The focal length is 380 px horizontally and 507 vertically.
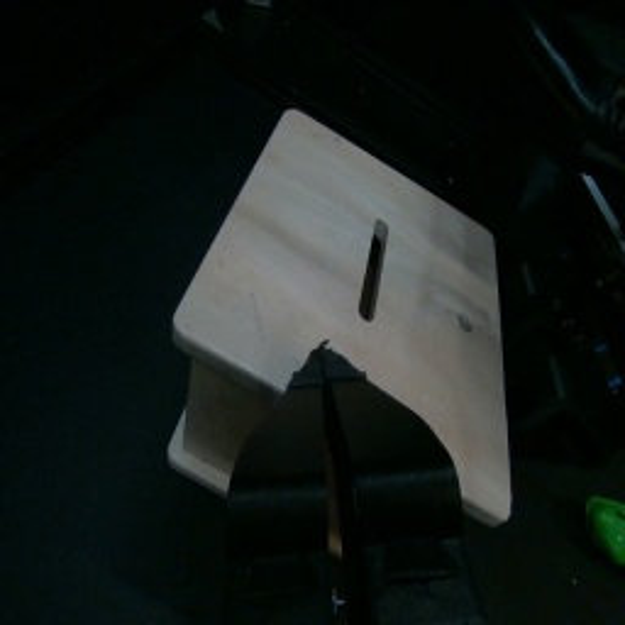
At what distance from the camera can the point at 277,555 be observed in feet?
0.23
